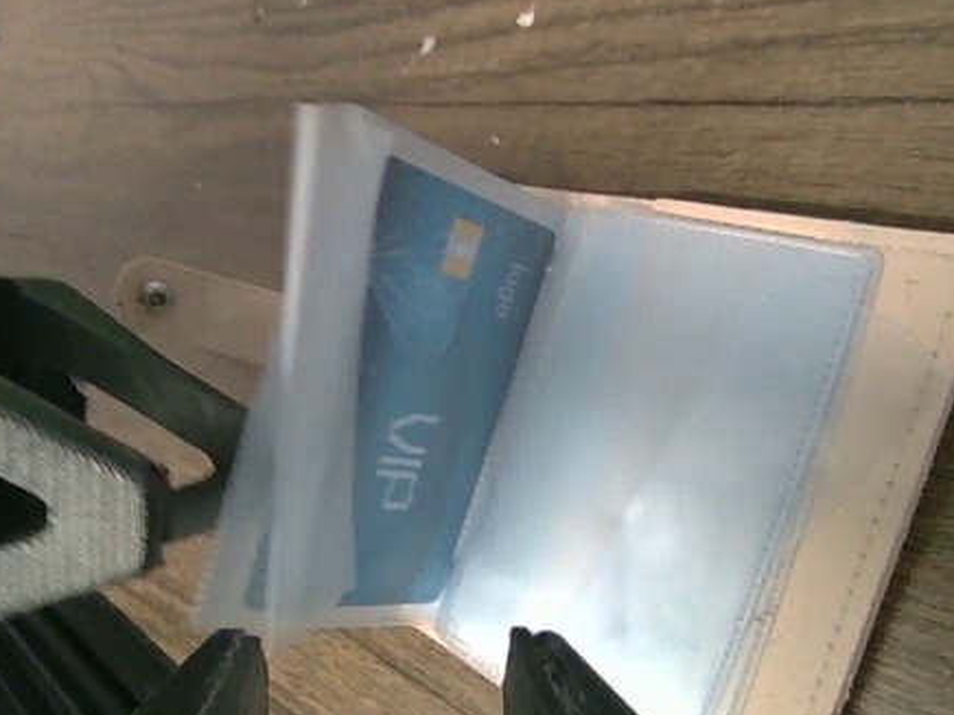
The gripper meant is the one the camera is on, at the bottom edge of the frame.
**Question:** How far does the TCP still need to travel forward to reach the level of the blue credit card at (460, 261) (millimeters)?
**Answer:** 81 mm

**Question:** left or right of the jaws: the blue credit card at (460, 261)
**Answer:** right

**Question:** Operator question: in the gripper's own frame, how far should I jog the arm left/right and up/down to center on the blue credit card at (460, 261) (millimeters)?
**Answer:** right: 14 mm and up: 24 mm

